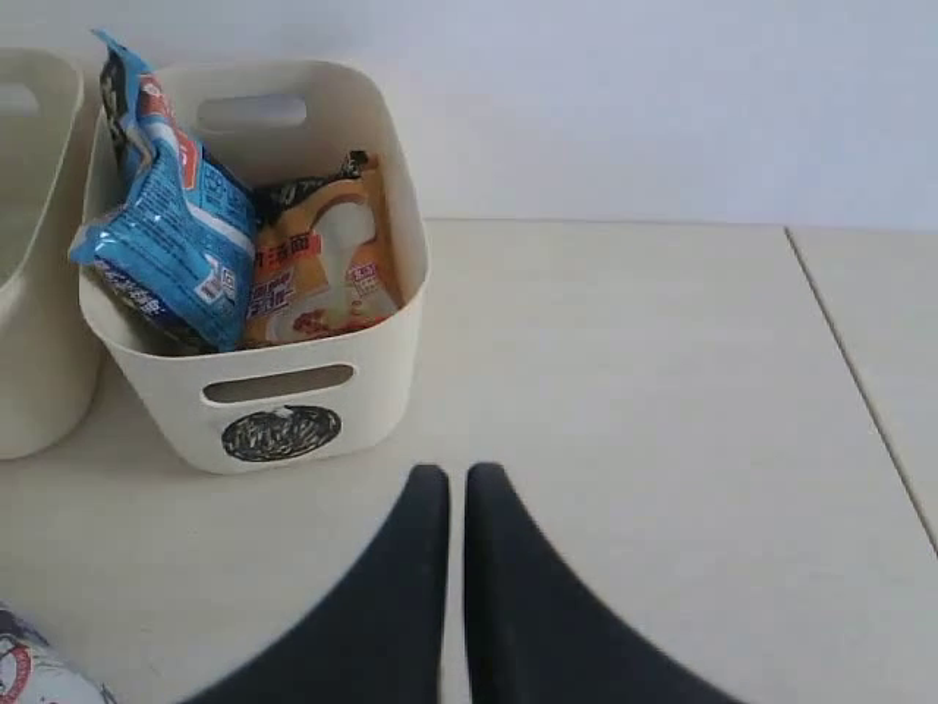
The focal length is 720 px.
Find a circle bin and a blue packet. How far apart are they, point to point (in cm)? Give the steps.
Circle bin: pixel (50, 352), depth: about 41.5 cm
Blue packet: pixel (173, 250), depth: about 38.5 cm
Gap across the image: about 9.9 cm
Depth gap = 41.5 - 38.5 = 3.0 cm
Distance = sqrt(gap across the image^2 + depth gap^2) = sqrt(9.9^2 + 3.0^2) = 10.3 cm
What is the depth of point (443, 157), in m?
0.57
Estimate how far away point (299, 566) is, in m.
0.43
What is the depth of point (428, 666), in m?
0.07
